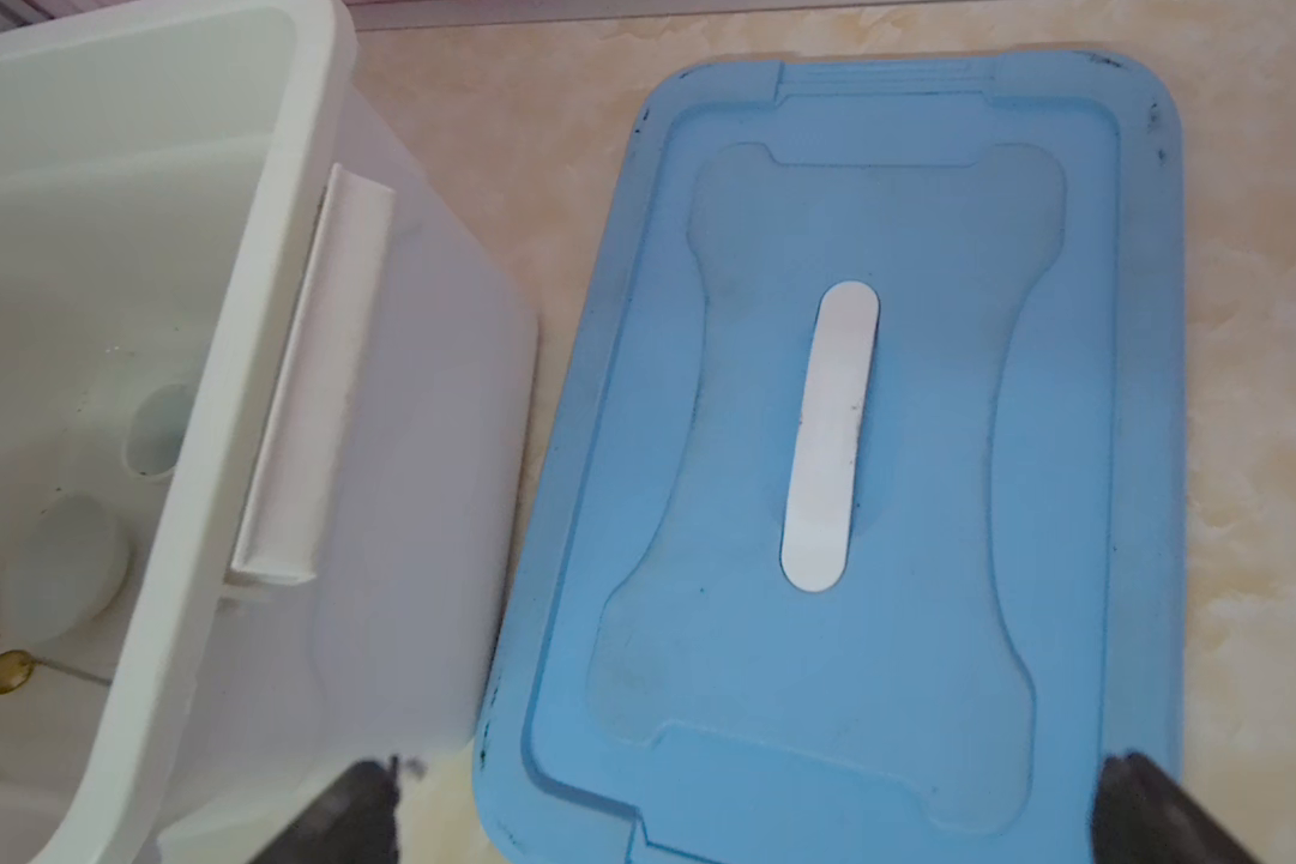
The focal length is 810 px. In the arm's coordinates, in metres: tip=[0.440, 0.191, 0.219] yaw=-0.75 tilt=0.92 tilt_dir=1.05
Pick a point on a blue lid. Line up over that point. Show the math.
Blue lid: at (842, 494)
Going straight down, the gripper lands at: (904, 753)
Gap right in the picture ~ -0.016 m
Gap up in the picture ~ 0.081 m
Picture right, in the arm's axes = (cos(yaw), sin(yaw)) = (cos(-0.75), sin(-0.75)) = (0.732, -0.682)
Picture up, in the arm's axes = (-sin(yaw), cos(yaw)) = (0.682, 0.732)
Move = gap right * picture right + gap up * picture up = -0.016 * (0.732, -0.682) + 0.081 * (0.682, 0.732) = (0.044, 0.070) m
Target = tip + move = (0.440, 0.191) + (0.044, 0.070) = (0.484, 0.261) m
Distance to move = sqrt(0.044**2 + 0.070**2) = 0.083 m
Lined up before moving (within 0.02 m)? 0.083 >= 0.02, so no
